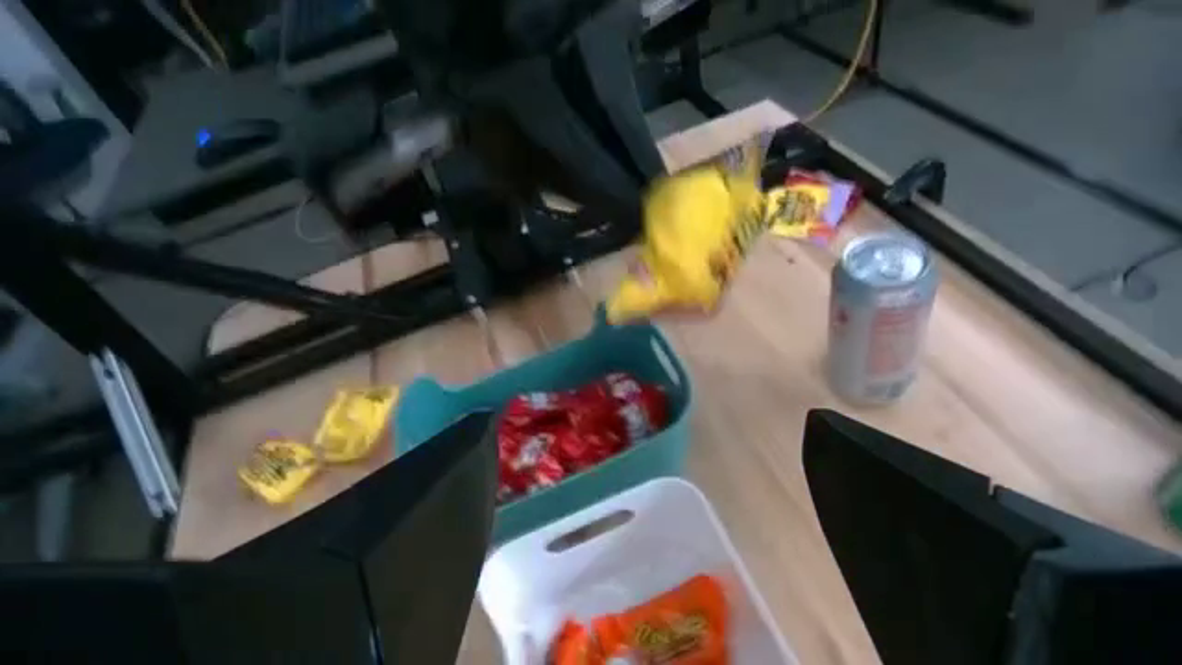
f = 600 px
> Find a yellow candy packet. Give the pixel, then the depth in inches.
column 693, row 233, 7 inches
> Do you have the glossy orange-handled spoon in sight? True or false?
false
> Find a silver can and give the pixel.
column 878, row 316
